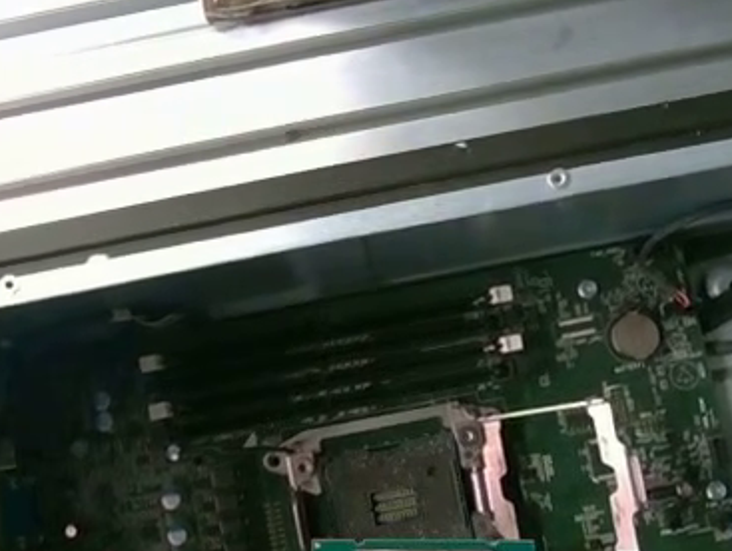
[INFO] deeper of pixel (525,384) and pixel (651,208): pixel (525,384)
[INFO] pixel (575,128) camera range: 7.8 inches
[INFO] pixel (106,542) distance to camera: 12.9 inches
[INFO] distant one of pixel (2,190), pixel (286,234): pixel (2,190)
